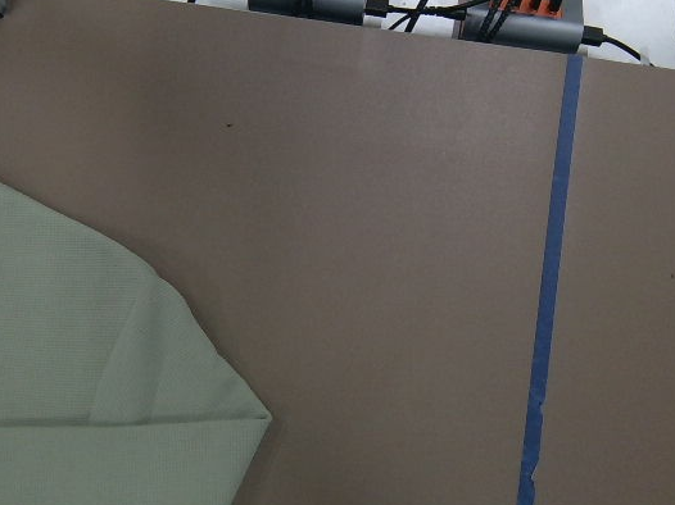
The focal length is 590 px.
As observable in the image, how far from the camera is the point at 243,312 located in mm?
369

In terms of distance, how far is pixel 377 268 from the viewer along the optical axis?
0.37m

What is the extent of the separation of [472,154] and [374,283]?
105mm

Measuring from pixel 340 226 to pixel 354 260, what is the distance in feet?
0.08

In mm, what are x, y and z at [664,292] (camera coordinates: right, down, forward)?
(203, 25, 367)

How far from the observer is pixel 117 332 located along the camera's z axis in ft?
1.21

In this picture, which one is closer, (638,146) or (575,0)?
(638,146)

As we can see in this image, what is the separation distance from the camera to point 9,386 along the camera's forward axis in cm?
36.5

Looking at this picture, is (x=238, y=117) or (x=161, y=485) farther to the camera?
(x=238, y=117)

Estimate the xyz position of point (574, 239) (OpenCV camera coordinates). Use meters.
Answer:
(0.149, -0.009, 0.372)

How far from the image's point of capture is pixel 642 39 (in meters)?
0.49

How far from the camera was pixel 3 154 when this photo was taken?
38.1cm

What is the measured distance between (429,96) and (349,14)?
133 millimetres

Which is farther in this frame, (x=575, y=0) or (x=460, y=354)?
(x=575, y=0)

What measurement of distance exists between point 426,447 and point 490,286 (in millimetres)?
105

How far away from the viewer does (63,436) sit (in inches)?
14.14

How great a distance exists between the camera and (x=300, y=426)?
36.1cm

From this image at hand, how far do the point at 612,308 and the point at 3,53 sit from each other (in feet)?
1.39

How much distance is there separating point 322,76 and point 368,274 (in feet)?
0.44

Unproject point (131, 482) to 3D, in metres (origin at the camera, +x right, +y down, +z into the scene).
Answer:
(-0.121, 0.136, 0.355)

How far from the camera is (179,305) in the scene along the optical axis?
0.37 m
